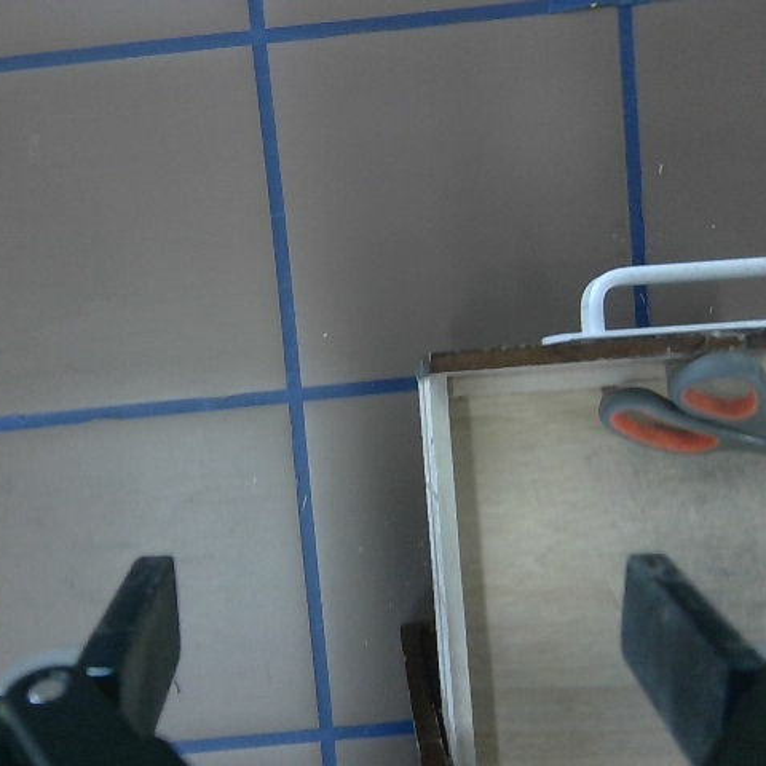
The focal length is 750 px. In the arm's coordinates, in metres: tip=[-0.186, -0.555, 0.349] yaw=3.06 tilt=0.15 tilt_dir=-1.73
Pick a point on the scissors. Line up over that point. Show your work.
Scissors: pixel (722, 407)
Where the gripper would land: (369, 407)
Gap right in the picture ~ 0.164 m
Gap up in the picture ~ 0.012 m
Picture right, in the arm's axes = (cos(yaw), sin(yaw)) = (cos(3.06), sin(3.06)) = (-0.997, 0.082)
Picture up, in the arm's axes = (-sin(yaw), cos(yaw)) = (-0.082, -0.997)
Move = gap right * picture right + gap up * picture up = 0.164 * (-0.997, 0.082) + 0.012 * (-0.082, -0.997) = (-0.164, 0.001) m
Target = tip + move = (-0.186, -0.555) + (-0.164, 0.001) = (-0.350, -0.554) m
Length of the move = sqrt((-0.164)**2 + 0.001**2) = 0.164 m
Lined up before the move (within 0.02 m)? 0.164 >= 0.02, so no
